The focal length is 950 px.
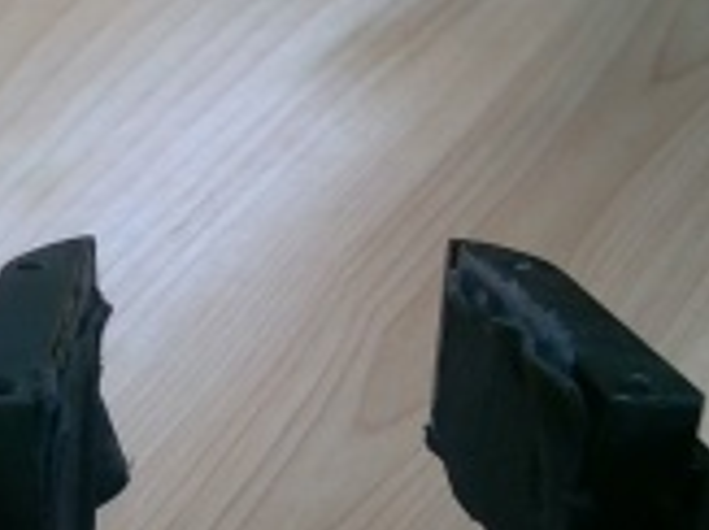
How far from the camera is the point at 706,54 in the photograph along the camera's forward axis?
0.895 ft

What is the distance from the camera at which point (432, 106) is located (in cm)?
24.1

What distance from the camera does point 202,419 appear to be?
19.2 cm

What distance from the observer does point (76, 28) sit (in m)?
0.220

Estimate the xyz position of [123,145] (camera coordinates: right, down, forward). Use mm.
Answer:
(-53, -27, 212)

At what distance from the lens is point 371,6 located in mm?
248

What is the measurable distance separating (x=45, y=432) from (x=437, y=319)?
0.150 m

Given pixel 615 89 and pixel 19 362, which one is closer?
pixel 19 362

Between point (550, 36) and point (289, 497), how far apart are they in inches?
5.55

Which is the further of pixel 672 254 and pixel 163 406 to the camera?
pixel 672 254

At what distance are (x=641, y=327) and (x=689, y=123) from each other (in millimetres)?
61

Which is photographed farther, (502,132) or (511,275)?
(502,132)

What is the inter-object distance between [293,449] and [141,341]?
0.039 meters

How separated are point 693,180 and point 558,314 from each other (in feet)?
0.586

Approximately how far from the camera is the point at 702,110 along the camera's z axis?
26.4cm

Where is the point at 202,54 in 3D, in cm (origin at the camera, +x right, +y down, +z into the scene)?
(-3.7, -5.1, 22.7)

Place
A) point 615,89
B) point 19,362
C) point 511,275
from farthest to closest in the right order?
1. point 615,89
2. point 511,275
3. point 19,362

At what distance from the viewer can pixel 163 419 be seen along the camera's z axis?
0.189m

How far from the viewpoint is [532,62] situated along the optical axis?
25.5cm

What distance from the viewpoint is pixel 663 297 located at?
0.779 feet

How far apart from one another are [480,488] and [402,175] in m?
0.139

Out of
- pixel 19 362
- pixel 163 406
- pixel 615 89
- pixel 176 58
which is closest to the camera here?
pixel 19 362

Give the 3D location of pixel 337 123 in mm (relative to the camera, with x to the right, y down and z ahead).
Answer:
(-5, -34, 230)
